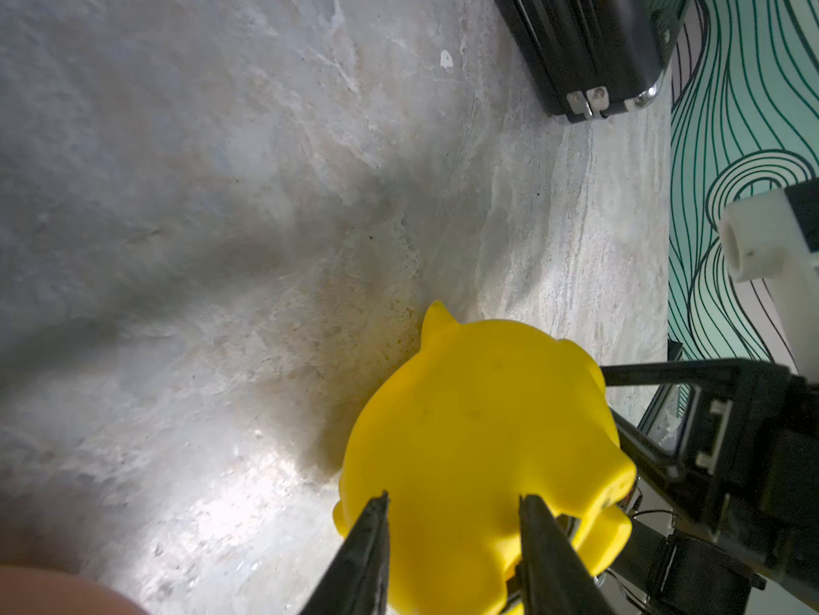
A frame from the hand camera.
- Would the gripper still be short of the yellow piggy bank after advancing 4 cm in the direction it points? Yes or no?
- no
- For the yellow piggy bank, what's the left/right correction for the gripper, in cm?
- right by 1.1 cm
